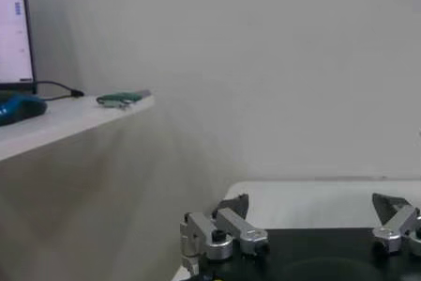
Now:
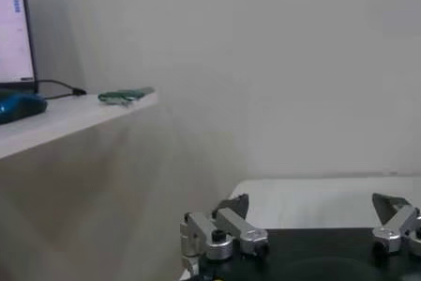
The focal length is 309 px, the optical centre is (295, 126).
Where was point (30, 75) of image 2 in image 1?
[29, 76]
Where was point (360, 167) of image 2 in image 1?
[351, 171]
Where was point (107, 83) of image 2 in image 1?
[105, 85]
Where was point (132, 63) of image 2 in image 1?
[130, 66]
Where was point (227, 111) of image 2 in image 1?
[222, 114]
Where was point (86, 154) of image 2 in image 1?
[83, 154]
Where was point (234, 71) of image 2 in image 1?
[230, 76]
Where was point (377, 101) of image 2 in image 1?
[368, 108]
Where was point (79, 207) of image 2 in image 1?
[74, 206]
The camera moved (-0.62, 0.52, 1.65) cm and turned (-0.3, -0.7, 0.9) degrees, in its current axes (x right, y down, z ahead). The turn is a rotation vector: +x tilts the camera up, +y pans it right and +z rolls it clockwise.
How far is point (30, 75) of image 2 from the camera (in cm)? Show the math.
Match in image 1: (29, 76)
Lens distortion: small
Corrected for the turn = (29, 76) rotated by (0.3, 0.7, -0.9) degrees = (35, 79)
Disparity in x = 35 - 30 = 5 px, too small to triangulate
Estimated depth ~ 60.5 cm
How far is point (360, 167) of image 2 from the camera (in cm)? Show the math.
Match in image 1: (351, 171)
Lens distortion: small
Corrected for the turn = (351, 171) rotated by (0.3, 0.7, -0.9) degrees = (356, 169)
Disparity in x = 356 - 360 = -4 px, too small to triangulate
Estimated depth ~ 65.1 cm
